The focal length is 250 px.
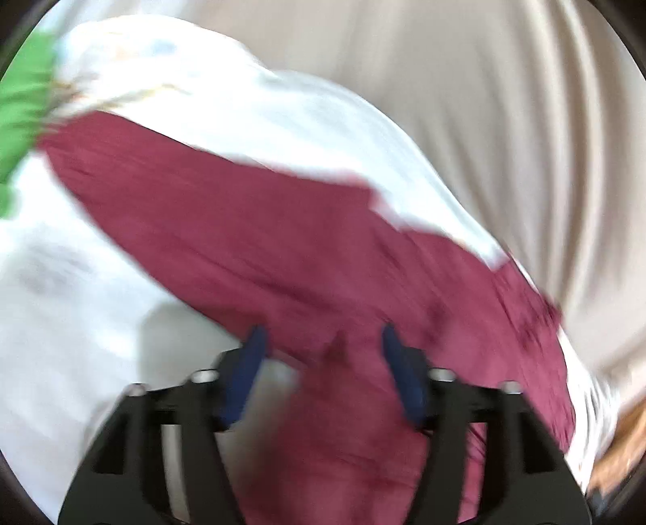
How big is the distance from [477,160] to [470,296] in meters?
0.23

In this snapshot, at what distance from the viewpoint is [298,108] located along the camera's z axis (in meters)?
0.34

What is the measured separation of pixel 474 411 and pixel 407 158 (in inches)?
15.49

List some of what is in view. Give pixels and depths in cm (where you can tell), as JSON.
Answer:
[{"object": "beige curtain", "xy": [485, 101], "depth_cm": 26.6}, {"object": "maroon quilted jacket", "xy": [263, 226], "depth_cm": 22.1}, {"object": "green cloth", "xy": [20, 121]}, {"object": "white bedsheet", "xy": [81, 303]}]

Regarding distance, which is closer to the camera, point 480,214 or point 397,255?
point 397,255

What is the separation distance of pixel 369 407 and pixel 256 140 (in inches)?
13.14

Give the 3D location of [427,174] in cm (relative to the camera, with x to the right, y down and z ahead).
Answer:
(18.1, -15.7, 38.7)

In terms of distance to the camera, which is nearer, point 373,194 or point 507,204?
point 373,194

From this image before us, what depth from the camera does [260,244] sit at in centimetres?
21.2

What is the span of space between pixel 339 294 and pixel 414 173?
28.3 cm

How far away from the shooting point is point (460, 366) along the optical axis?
220 millimetres

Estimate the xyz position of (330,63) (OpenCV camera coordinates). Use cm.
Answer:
(1.2, -37.2, 35.0)

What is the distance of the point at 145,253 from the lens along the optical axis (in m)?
0.17

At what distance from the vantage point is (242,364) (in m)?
0.09

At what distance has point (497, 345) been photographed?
0.26 m

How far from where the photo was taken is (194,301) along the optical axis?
6.75 inches

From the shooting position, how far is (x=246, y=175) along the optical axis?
0.25 meters
